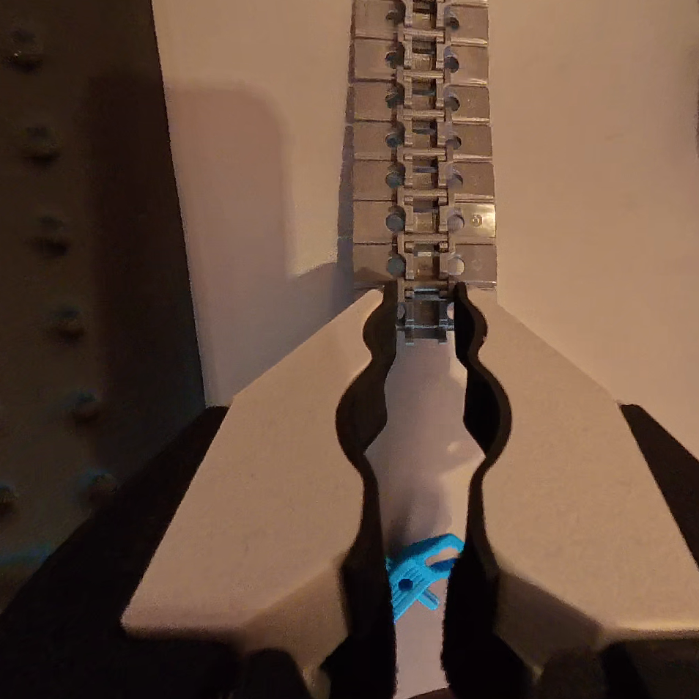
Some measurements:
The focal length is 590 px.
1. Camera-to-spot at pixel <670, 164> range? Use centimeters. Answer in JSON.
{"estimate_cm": 18.2}
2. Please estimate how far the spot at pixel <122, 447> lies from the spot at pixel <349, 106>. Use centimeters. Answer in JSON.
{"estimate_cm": 11.3}
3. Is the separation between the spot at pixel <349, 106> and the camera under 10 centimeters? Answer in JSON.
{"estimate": false}
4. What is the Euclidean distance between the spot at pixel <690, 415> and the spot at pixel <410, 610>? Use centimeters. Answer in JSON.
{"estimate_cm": 11.7}
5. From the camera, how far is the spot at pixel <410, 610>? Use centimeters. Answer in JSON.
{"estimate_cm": 19.4}
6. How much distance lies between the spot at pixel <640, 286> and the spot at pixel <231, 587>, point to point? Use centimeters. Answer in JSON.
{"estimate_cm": 16.9}
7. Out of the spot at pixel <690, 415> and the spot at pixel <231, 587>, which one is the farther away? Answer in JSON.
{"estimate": "spot at pixel <690, 415>"}
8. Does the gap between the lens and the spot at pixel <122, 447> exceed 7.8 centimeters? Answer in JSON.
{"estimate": true}
